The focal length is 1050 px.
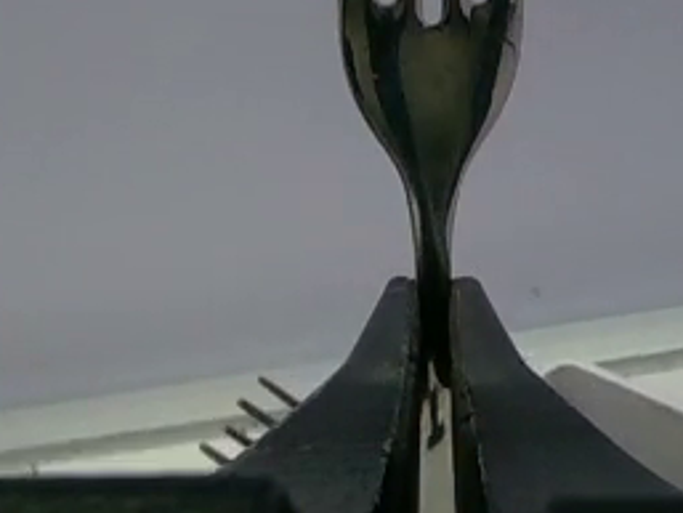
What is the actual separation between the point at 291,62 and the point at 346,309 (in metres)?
0.14

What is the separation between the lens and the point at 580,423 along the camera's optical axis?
9.4cm

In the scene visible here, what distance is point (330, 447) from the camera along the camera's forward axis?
0.290 ft

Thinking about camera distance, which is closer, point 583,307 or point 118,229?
point 118,229

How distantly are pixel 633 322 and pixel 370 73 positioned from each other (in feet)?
1.10

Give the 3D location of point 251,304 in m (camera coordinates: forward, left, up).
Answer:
(0.445, 0.037, -0.019)

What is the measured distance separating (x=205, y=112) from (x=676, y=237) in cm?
19.3

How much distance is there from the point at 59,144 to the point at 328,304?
0.13m

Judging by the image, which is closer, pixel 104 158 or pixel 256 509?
pixel 256 509

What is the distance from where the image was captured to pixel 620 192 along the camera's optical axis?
392mm

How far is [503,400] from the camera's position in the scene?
9.9 cm

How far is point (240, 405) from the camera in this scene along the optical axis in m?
0.46

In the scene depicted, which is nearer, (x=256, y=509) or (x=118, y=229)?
(x=256, y=509)

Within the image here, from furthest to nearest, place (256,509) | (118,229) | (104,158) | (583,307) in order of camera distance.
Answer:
(583,307) > (118,229) > (104,158) > (256,509)

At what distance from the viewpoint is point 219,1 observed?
32.0 cm

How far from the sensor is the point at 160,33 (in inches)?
13.00

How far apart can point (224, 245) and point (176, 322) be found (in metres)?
0.06

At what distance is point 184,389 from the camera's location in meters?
0.48

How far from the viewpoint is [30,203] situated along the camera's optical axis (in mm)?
395

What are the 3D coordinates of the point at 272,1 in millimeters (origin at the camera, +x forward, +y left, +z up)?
(320, 21, 79)

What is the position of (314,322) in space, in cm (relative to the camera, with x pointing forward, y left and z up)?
(45.6, 1.0, -2.8)

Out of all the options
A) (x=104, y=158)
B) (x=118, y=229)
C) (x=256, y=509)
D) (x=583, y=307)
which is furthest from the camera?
(x=583, y=307)

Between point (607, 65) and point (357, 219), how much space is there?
11.5 centimetres
